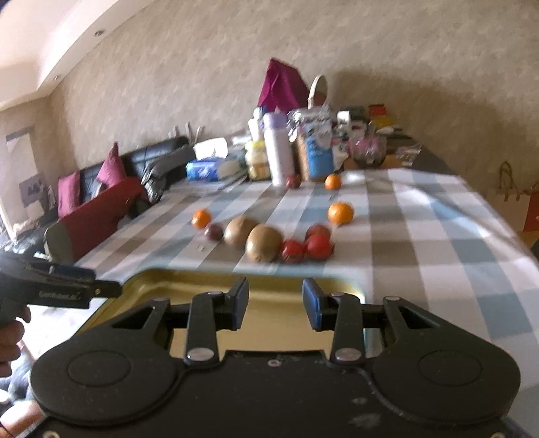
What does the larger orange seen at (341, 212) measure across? Probably around 4.4 centimetres.
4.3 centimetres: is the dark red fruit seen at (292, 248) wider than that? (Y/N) N
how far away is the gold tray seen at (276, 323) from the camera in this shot It's 24.7 centimetres away.
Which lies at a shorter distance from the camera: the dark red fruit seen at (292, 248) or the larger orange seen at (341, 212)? Going with the dark red fruit.
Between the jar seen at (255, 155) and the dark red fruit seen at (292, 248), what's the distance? About 44.6 centimetres.
